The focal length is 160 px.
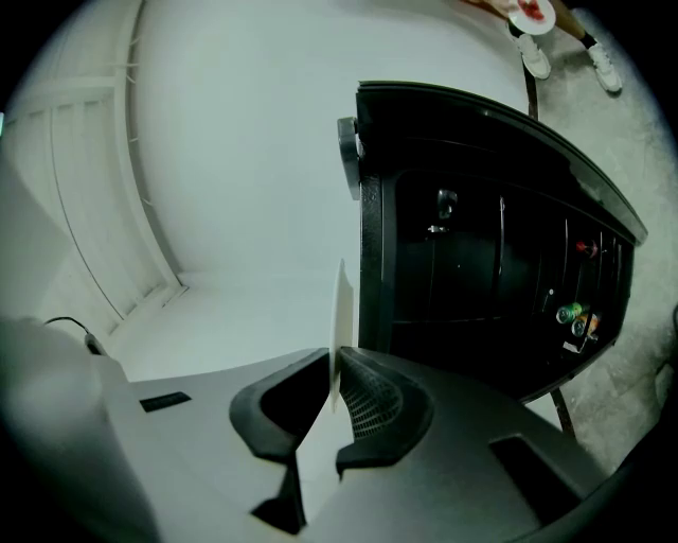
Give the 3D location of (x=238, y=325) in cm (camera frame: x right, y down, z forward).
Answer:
(-65.0, 35.3, 90.1)

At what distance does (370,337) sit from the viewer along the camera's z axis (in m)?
0.155

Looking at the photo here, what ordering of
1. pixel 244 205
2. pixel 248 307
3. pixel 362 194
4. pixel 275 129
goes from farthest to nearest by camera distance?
pixel 248 307, pixel 244 205, pixel 275 129, pixel 362 194

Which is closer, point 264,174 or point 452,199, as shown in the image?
point 452,199

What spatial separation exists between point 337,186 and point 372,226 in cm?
64.4

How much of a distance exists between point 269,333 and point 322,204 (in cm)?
76.8

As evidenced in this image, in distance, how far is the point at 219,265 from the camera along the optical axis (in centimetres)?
109.7

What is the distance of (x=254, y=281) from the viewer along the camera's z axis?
3.632ft

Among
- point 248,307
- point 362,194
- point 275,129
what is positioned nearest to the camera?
point 362,194

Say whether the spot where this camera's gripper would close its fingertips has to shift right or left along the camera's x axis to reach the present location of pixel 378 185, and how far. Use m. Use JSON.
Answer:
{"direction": "right", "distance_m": 0.043}

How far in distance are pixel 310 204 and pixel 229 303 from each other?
0.970m

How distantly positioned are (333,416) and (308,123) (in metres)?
1.207

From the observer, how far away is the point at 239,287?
46.34 inches

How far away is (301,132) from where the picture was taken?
57.0 centimetres

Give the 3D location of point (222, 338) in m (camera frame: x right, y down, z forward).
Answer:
(-0.715, 0.420, 0.807)

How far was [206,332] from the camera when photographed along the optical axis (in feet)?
2.762

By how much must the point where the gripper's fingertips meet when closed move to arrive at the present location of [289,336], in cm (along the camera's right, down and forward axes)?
(-27.2, 31.7, 72.2)

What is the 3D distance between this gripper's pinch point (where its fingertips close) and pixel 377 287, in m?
0.069

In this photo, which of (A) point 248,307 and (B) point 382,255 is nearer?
(B) point 382,255

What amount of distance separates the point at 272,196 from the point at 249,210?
0.606 ft

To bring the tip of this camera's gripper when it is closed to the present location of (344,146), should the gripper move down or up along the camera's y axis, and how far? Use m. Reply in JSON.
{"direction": "up", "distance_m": 0.144}

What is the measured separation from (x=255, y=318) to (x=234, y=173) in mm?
880

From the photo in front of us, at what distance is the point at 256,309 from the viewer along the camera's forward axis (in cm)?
101.4

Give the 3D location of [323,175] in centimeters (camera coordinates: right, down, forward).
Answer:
(-7.5, -43.2, 66.7)

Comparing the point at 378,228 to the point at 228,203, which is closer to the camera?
the point at 378,228

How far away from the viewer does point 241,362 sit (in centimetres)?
68.9

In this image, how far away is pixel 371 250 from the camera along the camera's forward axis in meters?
0.144
